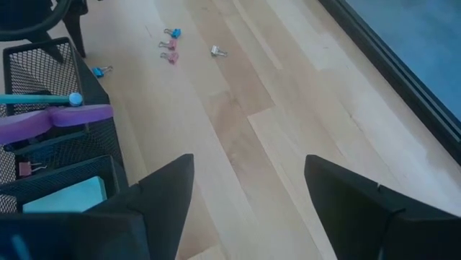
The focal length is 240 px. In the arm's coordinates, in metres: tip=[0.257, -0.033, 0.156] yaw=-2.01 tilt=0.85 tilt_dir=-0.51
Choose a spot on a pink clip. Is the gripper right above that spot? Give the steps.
Pink clip: pixel (25, 167)
Going straight down, the gripper lands at: (229, 218)
Error right in the picture ≈ -0.219 m
Error up in the picture ≈ 0.044 m
Picture right, in the arm's axes = (cos(yaw), sin(yaw)) = (cos(-2.01), sin(-2.01)) = (-0.425, -0.905)
Picture up, in the arm's axes = (-sin(yaw), cos(yaw)) = (0.905, -0.425)
Move = error right × picture right + error up × picture up = -0.219 × (-0.425, -0.905) + 0.044 × (0.905, -0.425) = (0.133, 0.179) m
New position = tip + move = (0.257, -0.033) + (0.133, 0.179) = (0.390, 0.146) m
Distance to move = √(0.133² + 0.179²) = 0.223 m
Lined up (within 0.02 m)? 0.223 ≥ 0.02, so no
